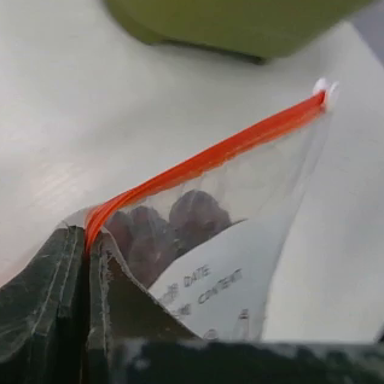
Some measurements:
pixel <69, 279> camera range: 11cm
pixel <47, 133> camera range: 39cm
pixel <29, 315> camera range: 8cm
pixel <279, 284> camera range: 48cm
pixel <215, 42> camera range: 49cm
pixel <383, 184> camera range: 62cm
